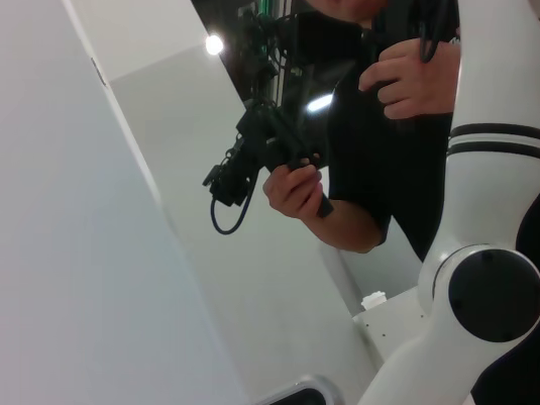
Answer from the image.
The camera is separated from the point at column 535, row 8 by 422mm.
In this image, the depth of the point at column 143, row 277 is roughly 744mm.
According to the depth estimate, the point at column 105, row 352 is 709mm from the camera.
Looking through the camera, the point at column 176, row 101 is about 2148mm away.
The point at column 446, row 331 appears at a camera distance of 363mm.
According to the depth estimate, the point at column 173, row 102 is 2146mm from the camera.
